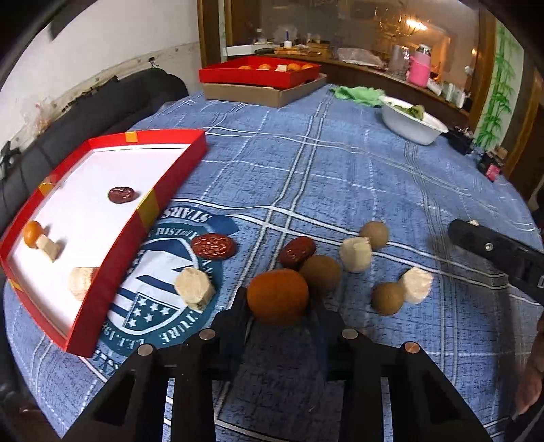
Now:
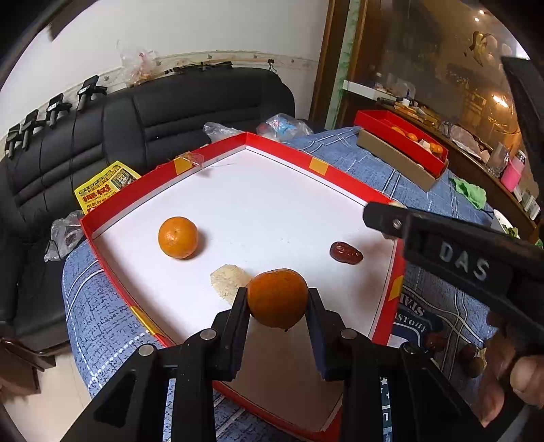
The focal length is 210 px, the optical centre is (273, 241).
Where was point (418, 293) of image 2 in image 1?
[206, 201]
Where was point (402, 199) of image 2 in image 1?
[227, 124]
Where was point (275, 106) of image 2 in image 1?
[165, 97]
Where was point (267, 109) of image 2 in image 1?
[157, 103]
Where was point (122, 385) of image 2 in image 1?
on the gripper
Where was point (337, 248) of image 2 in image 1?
[110, 194]
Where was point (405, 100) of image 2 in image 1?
[286, 43]
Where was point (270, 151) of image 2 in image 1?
[106, 144]
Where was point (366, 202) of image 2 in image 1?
[170, 144]
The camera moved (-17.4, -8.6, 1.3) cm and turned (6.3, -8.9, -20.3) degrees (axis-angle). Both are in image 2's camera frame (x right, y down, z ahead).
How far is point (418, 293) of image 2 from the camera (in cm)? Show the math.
Same point in image 1: (206, 201)
Lens distortion: too large to triangulate
Depth ≈ 17.9 cm
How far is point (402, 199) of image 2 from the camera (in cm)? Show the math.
Same point in image 1: (227, 124)
Lens distortion: too large to triangulate
Depth ≈ 28.5 cm
